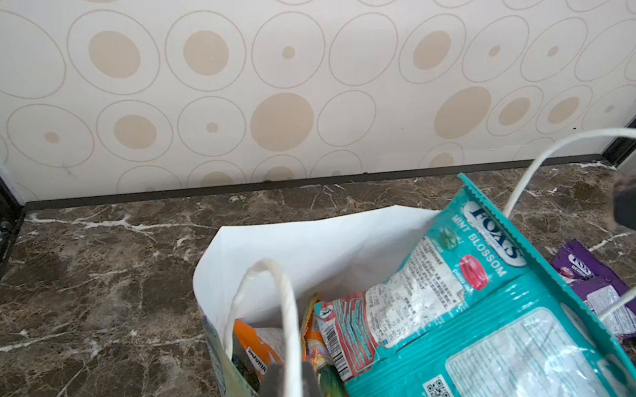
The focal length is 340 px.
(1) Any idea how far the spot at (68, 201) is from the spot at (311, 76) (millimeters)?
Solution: 426 mm
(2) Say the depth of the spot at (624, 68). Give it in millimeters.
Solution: 663 mm
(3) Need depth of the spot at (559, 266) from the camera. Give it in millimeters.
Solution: 532 mm
